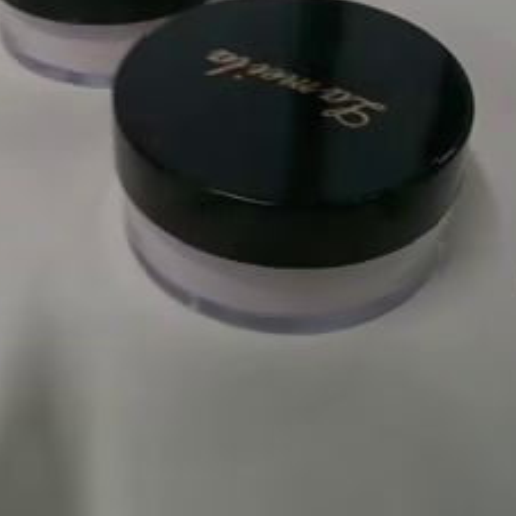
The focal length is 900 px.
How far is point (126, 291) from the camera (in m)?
0.14
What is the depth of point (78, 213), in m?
0.16
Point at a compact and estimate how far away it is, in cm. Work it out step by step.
Pixel: (295, 126)
Endpoints: (117, 164), (462, 164)
Size in the image = 462 − 117 = 345 px
Real size ≈ 4.9 cm
Depth = focal length × real size ÷ size in the image = 900 × 4.9 ÷ 345 = 12.8 cm
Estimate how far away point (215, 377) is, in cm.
13.2
